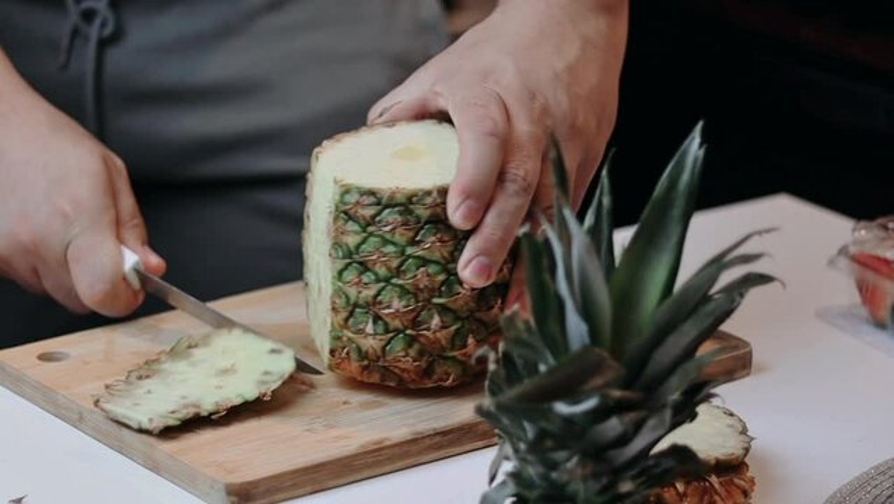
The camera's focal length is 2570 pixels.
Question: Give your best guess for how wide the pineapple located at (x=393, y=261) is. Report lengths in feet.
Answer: 0.3 ft

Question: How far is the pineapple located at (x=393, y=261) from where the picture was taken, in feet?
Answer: 4.3 ft

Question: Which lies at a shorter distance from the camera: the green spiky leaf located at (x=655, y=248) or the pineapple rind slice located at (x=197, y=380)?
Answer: the green spiky leaf

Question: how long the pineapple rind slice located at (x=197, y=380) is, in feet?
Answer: 0.3 ft

